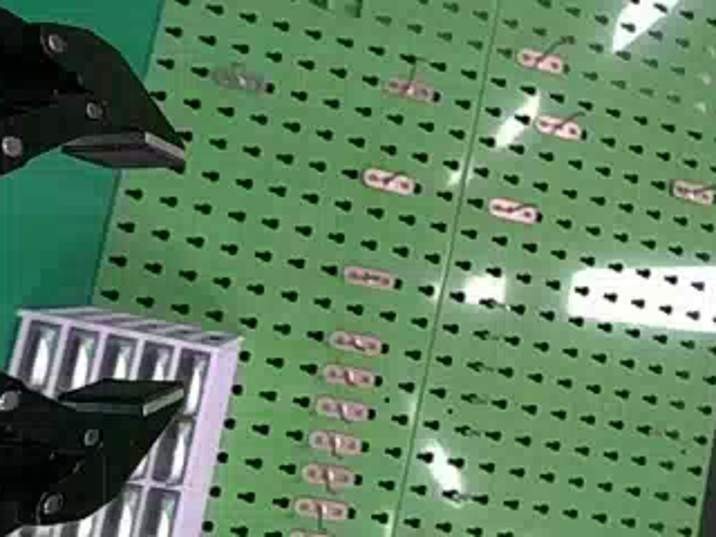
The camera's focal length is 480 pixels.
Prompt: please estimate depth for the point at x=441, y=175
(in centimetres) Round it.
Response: Measured from the camera, the point at x=441, y=175 is 74 cm away.

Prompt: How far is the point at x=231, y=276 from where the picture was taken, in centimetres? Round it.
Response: Along the camera's viewing axis, the point at x=231, y=276 is 72 cm out.

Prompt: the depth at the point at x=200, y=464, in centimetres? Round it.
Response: In camera coordinates, the point at x=200, y=464 has a depth of 61 cm.

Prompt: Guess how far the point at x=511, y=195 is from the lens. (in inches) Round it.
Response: The distance from the camera to the point at x=511, y=195 is 29 in.

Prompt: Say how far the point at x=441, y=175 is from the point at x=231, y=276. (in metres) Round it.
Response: The distance of the point at x=441, y=175 from the point at x=231, y=276 is about 0.35 m.

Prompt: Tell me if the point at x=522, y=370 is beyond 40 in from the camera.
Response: no

